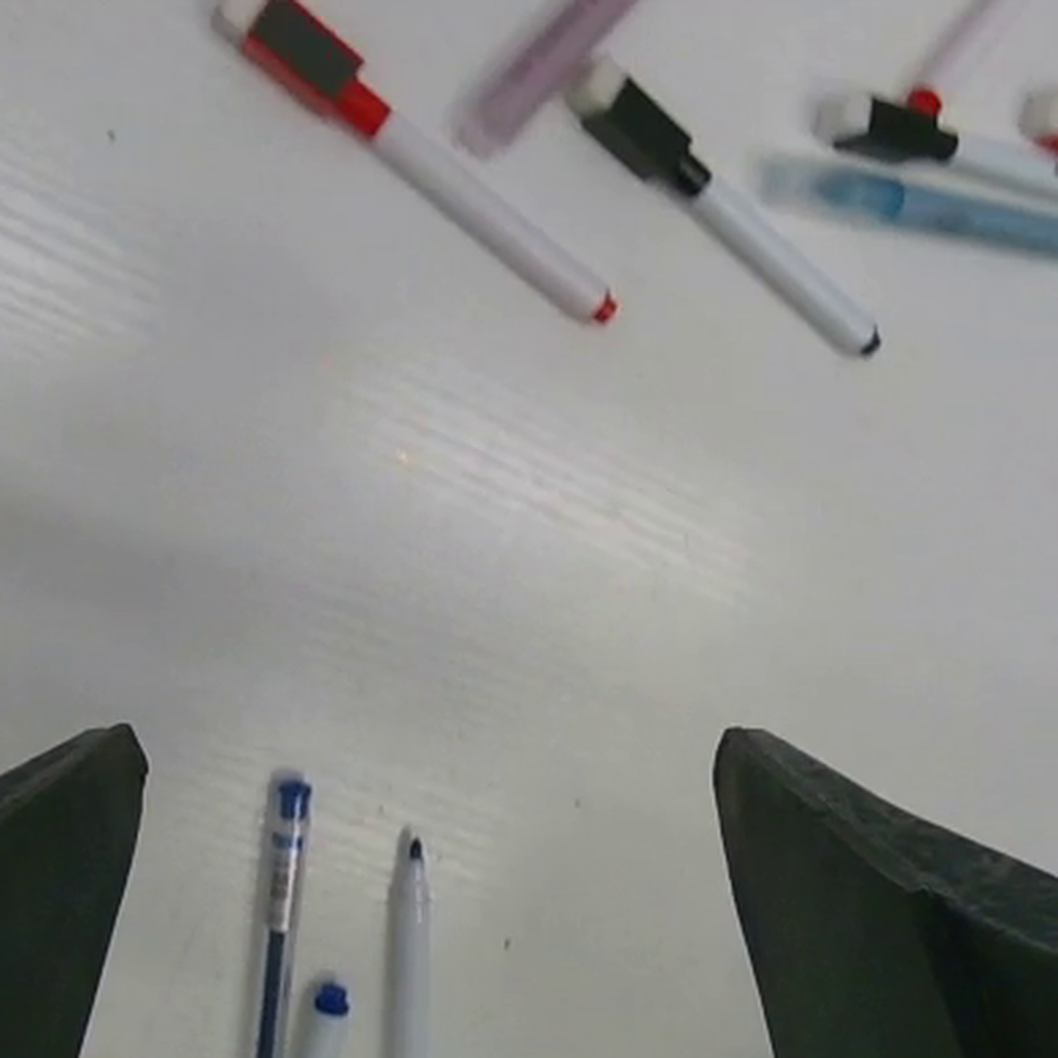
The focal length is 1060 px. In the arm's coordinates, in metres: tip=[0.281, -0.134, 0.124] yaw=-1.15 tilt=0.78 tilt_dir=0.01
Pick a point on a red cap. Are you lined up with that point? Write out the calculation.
Red cap: pixel (306, 47)
Going straight down, the gripper lands at: (272, 621)
Error right in the picture ≈ 0.009 m
Error up in the picture ≈ 0.125 m
Picture right, in the arm's axes = (cos(yaw), sin(yaw)) = (cos(-1.15), sin(-1.15)) = (0.408, -0.913)
Picture up, in the arm's axes = (-sin(yaw), cos(yaw)) = (0.913, 0.408)
Move = error right · picture right + error up · picture up = 0.009 · (0.408, -0.913) + 0.125 · (0.913, 0.408) = (0.118, 0.043) m
Target = tip + move = (0.281, -0.134) + (0.118, 0.043) = (0.399, -0.091) m
Length of the move = √(0.118² + 0.043²) = 0.126 m
Lined up (within 0.02 m)? 0.126 ≥ 0.02, so no
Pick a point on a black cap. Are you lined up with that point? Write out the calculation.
Black cap: pixel (638, 128)
Going straight down, the gripper lands at: (272, 621)
Error right in the picture ≈ 0.089 m
Error up in the picture ≈ 0.116 m
Picture right, in the arm's axes = (cos(yaw), sin(yaw)) = (cos(-1.15), sin(-1.15)) = (0.408, -0.913)
Picture up, in the arm's axes = (-sin(yaw), cos(yaw)) = (0.913, 0.408)
Move = error right · picture right + error up · picture up = 0.089 · (0.408, -0.913) + 0.116 · (0.913, 0.408) = (0.142, -0.034) m
Target = tip + move = (0.281, -0.134) + (0.142, -0.034) = (0.423, -0.168) m
Length of the move = √(0.142² + (-0.034)²) = 0.146 m
Lined up (within 0.02 m)? 0.146 ≥ 0.02, so no
